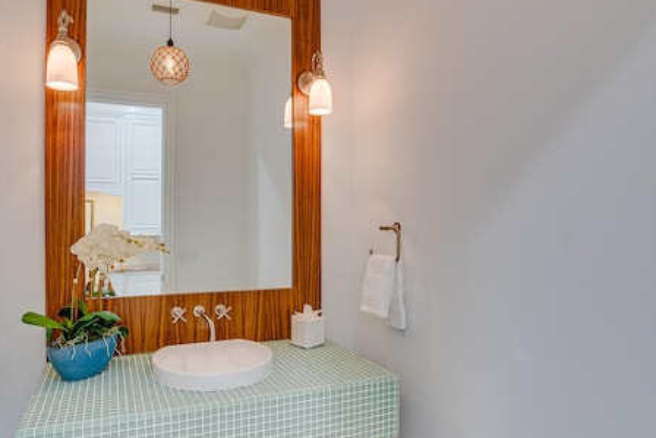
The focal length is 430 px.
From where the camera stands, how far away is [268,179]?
2.06 metres

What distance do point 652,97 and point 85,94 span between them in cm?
184

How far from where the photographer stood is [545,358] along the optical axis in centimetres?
131

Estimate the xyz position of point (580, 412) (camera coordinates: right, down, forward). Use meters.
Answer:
(0.66, 0.52, 1.22)

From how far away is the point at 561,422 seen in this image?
1.26 metres

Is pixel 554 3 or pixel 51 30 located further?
pixel 51 30

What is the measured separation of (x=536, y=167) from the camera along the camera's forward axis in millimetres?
1346

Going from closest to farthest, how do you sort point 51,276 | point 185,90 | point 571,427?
point 571,427 → point 51,276 → point 185,90

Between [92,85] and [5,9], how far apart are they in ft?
1.33

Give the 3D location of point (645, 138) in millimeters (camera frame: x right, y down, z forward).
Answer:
(721, -184, 1089)

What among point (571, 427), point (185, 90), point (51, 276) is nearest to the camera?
point (571, 427)

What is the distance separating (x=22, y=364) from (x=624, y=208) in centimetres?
206

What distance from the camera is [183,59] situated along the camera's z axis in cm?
187

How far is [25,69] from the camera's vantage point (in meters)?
1.57

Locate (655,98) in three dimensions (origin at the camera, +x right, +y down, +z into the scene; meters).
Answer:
(0.73, -0.27, 1.07)

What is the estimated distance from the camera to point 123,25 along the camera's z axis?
1.76 meters

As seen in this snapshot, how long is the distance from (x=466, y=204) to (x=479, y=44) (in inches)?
21.3

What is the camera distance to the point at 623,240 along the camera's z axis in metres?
1.13

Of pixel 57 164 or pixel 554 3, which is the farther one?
pixel 57 164

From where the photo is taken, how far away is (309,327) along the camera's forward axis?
1.90 meters

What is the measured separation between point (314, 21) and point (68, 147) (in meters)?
1.31

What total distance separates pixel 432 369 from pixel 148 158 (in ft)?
4.81

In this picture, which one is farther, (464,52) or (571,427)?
(464,52)
